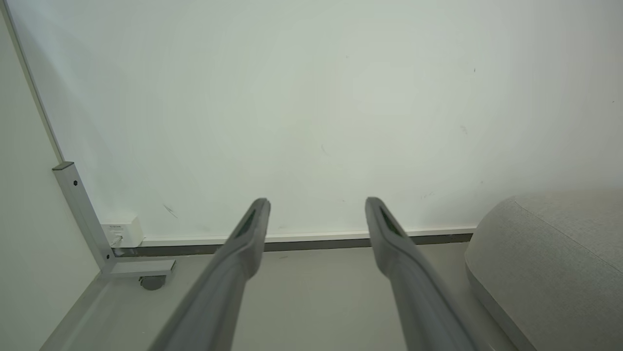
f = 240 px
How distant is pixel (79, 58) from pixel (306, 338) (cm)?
It comes to 85.8 centimetres.
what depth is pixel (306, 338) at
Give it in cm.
That's 56.6 centimetres.
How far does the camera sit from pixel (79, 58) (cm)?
It's about 52.0 centimetres away.
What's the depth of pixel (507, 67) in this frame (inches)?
Looks like 24.6 inches.
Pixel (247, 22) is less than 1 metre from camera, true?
Yes
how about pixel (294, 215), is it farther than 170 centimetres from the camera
No
